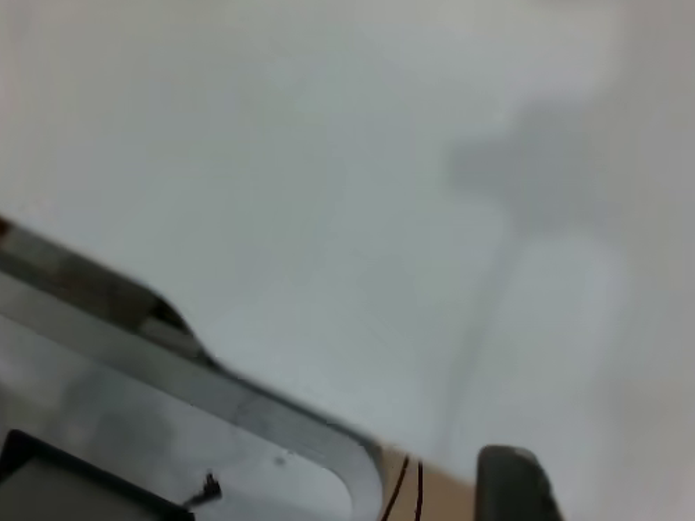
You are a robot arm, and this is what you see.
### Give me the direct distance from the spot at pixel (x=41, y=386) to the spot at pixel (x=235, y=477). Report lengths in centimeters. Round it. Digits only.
15

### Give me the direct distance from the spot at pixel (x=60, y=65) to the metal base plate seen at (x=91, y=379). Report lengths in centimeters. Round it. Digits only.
24

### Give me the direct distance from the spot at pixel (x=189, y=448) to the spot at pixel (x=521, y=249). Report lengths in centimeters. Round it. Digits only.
29

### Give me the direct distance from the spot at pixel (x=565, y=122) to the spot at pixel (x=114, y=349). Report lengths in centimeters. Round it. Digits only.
33

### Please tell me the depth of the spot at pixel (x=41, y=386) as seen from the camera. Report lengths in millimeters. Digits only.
581

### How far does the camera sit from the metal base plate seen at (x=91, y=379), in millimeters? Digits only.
570

